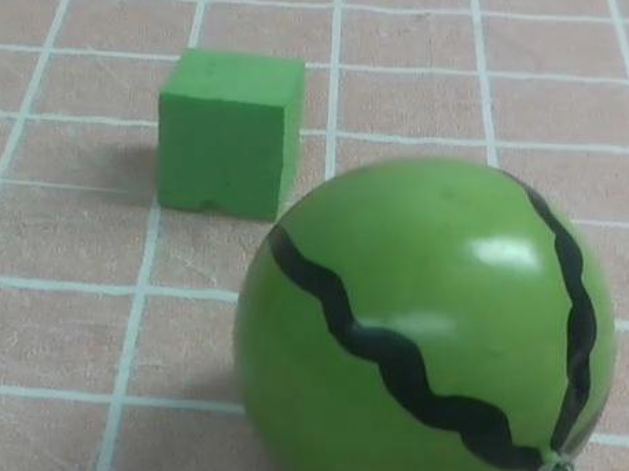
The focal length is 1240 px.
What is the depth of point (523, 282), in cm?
22.6
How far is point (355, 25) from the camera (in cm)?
43.7
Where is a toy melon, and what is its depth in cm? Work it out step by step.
Position in the image: (425, 339)
Edge pixels: (235, 354), (614, 359)
Apparent size = sqrt((614 - 235)^2 + (359 - 354)^2) = 379 px
Actual size ≈ 7.3 cm
Depth = focal length * actual size / apparent size = 1240 * 7.3 / 379 = 23.9 cm
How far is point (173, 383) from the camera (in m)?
0.306
